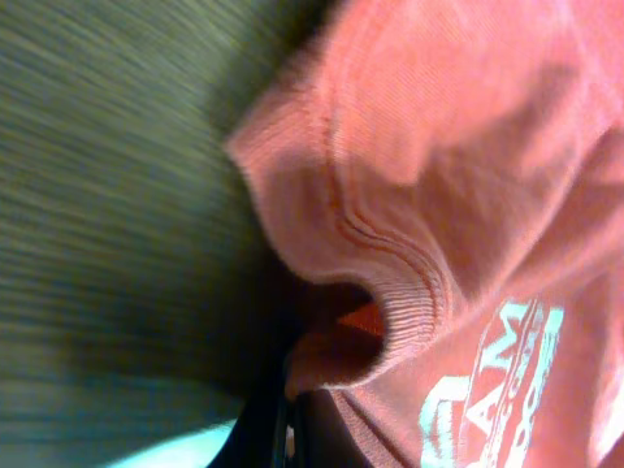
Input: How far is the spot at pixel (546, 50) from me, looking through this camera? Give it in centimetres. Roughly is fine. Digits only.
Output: 13
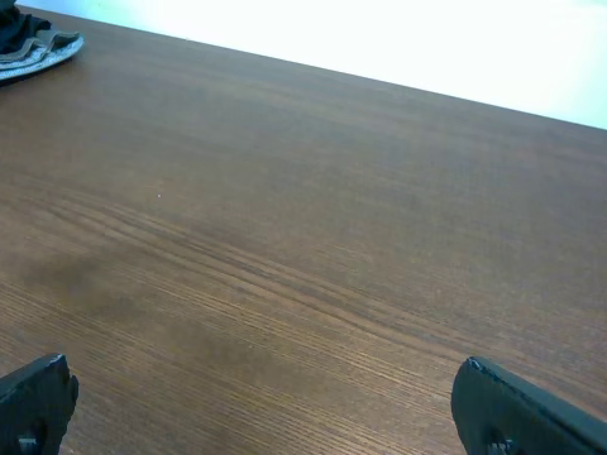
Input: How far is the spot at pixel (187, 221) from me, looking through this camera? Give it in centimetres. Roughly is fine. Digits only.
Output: 33
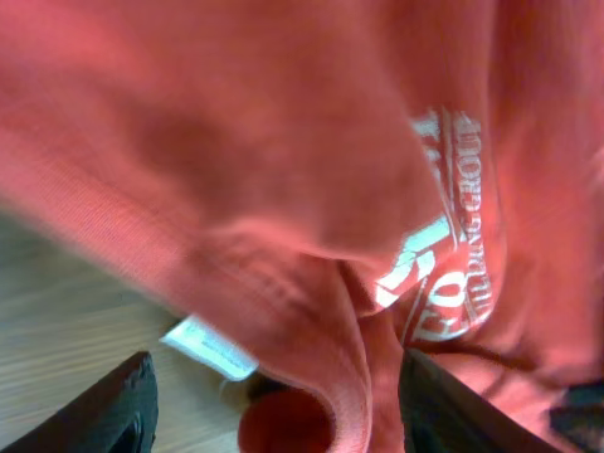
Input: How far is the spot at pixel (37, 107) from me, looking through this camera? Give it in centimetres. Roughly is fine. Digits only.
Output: 9
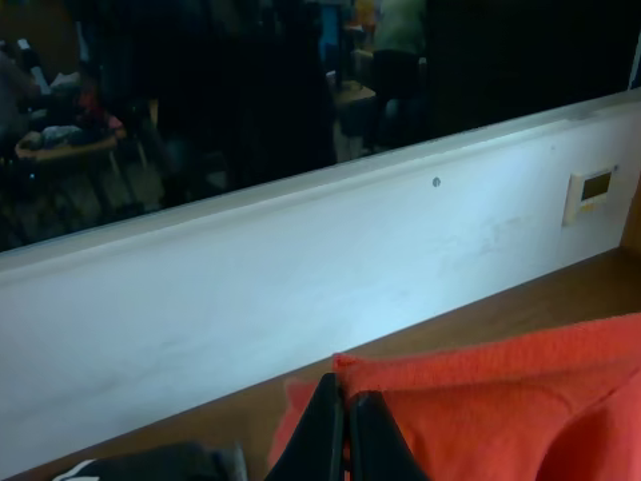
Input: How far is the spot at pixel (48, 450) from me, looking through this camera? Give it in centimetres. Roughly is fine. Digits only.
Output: 79
